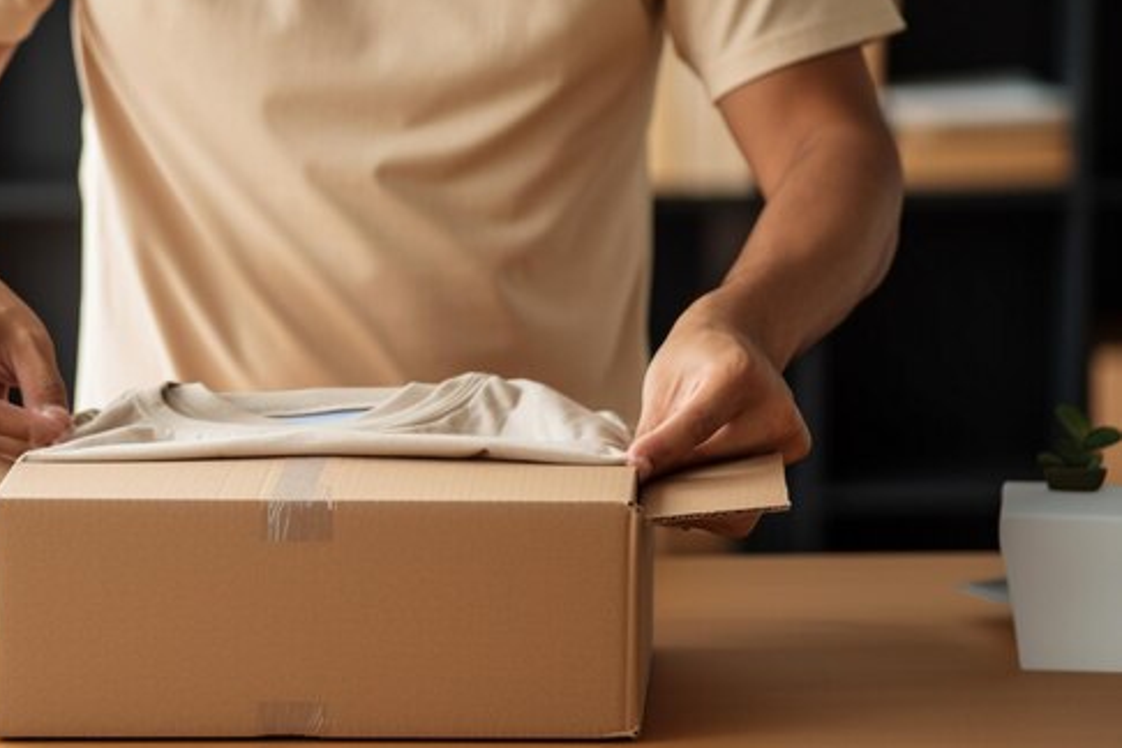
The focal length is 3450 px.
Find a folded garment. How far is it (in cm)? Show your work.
Pixel: (349, 425)
Edges: (26, 458), (622, 421)
Apparent span = √((622 − 26)² + (458 − 421)²) = 597 px
Physical span ≈ 30.5 cm
Depth = focal length × physical span ÷ apparent span = 3450 × 30.5 ÷ 597 = 176.3 cm
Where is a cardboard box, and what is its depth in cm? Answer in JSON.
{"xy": [312, 587], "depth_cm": 161.4}
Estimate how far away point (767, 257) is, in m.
1.974
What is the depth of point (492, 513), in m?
1.609
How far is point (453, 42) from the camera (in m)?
2.162
